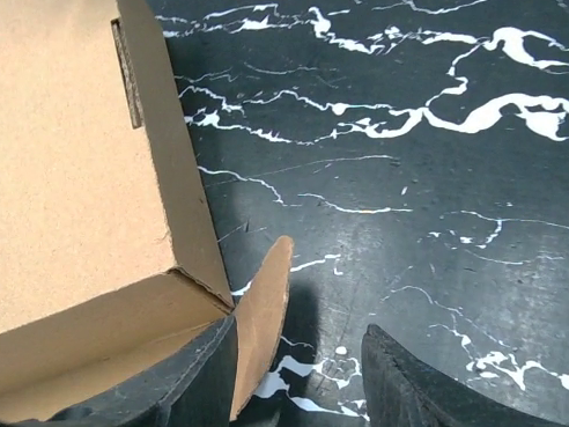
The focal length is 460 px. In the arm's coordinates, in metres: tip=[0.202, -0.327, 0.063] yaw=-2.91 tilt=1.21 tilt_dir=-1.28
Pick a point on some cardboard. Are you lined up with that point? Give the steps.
Cardboard: pixel (83, 273)
Going straight down, the gripper lands at: (317, 358)
Gap right in the picture ≈ -0.072 m
Gap up in the picture ≈ 0.020 m
Picture right, in the arm's axes = (cos(yaw), sin(yaw)) = (cos(-2.91), sin(-2.91)) = (-0.973, -0.230)
Picture up, in the arm's axes = (-sin(yaw), cos(yaw)) = (0.230, -0.973)
Move = gap right * picture right + gap up * picture up = -0.072 * (-0.973, -0.230) + 0.020 * (0.230, -0.973) = (0.075, -0.003) m
New position = tip + move = (0.202, -0.327) + (0.075, -0.003) = (0.277, -0.330) m
Distance to move = sqrt(0.075^2 + (-0.003)^2) = 0.075 m
Lined up (within 0.02 m)? 0.075 >= 0.02, so no
